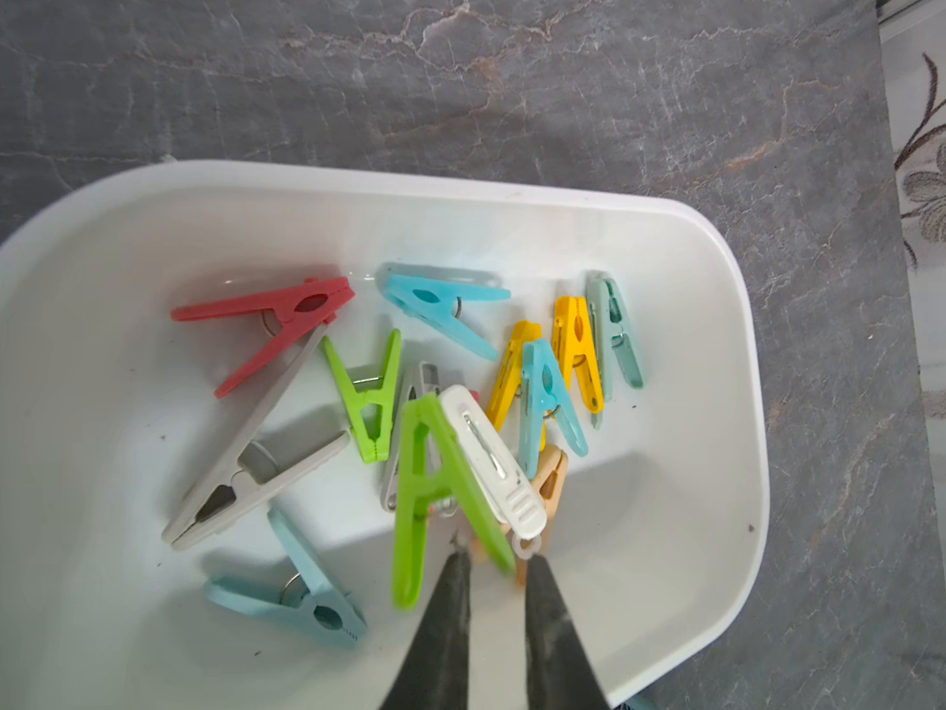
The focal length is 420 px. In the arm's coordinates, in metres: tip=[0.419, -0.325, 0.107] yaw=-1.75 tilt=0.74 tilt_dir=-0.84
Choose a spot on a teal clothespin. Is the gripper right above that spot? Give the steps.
Teal clothespin: pixel (315, 608)
Going straight down, the gripper lands at: (392, 488)
Gap right in the image ≈ -0.027 m
Gap up in the image ≈ -0.035 m
Image right, in the arm's axes = (cos(yaw), sin(yaw)) = (cos(-1.75), sin(-1.75)) = (-0.178, -0.984)
Image up, in the arm's axes = (-sin(yaw), cos(yaw)) = (0.984, -0.178)
Move = gap right * image right + gap up * image up = -0.027 * (-0.178, -0.984) + (-0.035) * (0.984, -0.178) = (-0.030, 0.033) m
New position = tip + move = (0.419, -0.325) + (-0.030, 0.033) = (0.389, -0.292) m
Distance to move = sqrt((-0.030)^2 + 0.033^2) = 0.045 m
Lined up (within 0.02 m)? 0.045 >= 0.02, so no
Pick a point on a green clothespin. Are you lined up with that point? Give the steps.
Green clothespin: pixel (373, 445)
Going straight down, the gripper lands at: (392, 488)
Gap right in the image ≈ -0.009 m
Gap up in the image ≈ 0.017 m
Image right, in the arm's axes = (cos(yaw), sin(yaw)) = (cos(-1.75), sin(-1.75)) = (-0.178, -0.984)
Image up, in the arm's axes = (-sin(yaw), cos(yaw)) = (0.984, -0.178)
Move = gap right * image right + gap up * image up = -0.009 * (-0.178, -0.984) + 0.017 * (0.984, -0.178) = (0.018, 0.006) m
New position = tip + move = (0.419, -0.325) + (0.018, 0.006) = (0.437, -0.319) m
Distance to move = sqrt(0.018^2 + 0.006^2) = 0.019 m
Lined up (within 0.02 m)? 0.019 < 0.02, so yes
